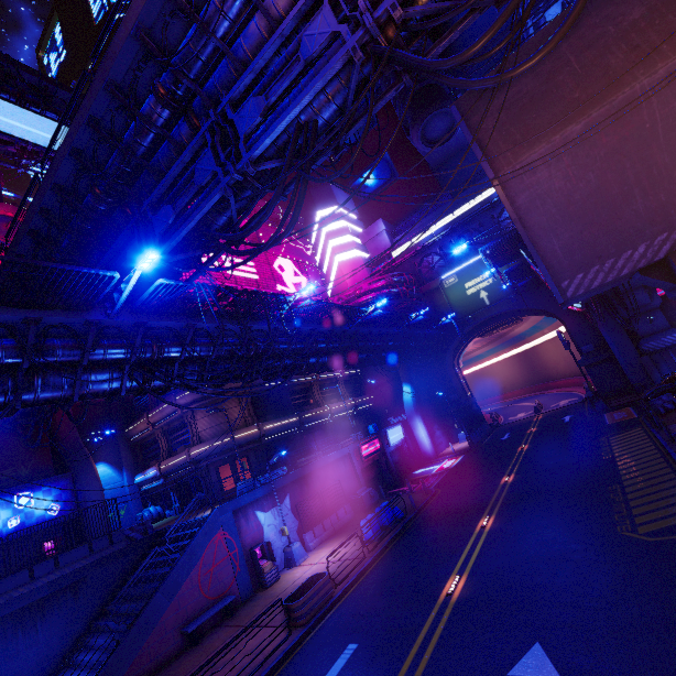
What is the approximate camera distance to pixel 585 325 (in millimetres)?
34743

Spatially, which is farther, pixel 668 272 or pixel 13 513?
pixel 13 513

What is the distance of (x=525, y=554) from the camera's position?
1255cm

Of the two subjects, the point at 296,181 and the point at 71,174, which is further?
the point at 71,174

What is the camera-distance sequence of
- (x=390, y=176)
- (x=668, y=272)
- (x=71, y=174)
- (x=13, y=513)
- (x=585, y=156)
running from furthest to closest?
(x=390, y=176) > (x=13, y=513) > (x=71, y=174) > (x=668, y=272) > (x=585, y=156)

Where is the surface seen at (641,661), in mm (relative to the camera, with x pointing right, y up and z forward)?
(6109, -6511, 7087)

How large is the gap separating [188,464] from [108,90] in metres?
25.7

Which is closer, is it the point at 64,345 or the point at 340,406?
the point at 64,345

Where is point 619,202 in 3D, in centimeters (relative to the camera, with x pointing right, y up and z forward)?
(755, 364, 945)

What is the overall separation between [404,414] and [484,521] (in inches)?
976

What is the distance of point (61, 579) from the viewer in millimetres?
17605

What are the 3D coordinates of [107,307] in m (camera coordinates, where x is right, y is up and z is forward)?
(-7.63, 0.99, 11.67)

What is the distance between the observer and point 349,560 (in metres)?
17.6

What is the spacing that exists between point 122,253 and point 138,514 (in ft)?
88.2

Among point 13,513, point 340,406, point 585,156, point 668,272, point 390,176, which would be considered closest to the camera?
point 585,156

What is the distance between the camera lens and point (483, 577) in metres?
12.1

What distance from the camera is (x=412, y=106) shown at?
40.2 metres

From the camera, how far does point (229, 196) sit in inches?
420

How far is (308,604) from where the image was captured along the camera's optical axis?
13431 millimetres

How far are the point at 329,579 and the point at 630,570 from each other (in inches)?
417

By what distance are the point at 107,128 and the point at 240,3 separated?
6.34 meters

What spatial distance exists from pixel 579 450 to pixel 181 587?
23112mm

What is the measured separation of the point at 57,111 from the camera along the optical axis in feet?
117
